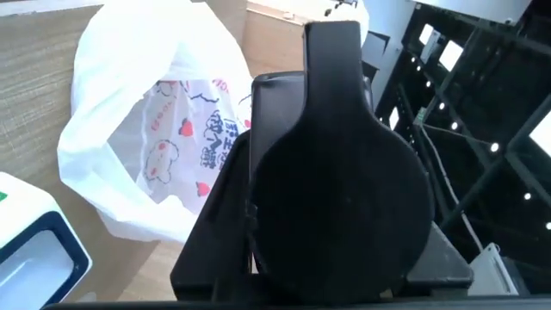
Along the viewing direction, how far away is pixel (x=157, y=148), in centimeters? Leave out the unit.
46.8
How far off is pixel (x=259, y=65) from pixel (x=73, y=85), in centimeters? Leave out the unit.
56.5
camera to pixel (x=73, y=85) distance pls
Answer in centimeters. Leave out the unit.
25.0
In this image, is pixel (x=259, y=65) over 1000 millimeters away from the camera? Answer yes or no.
no
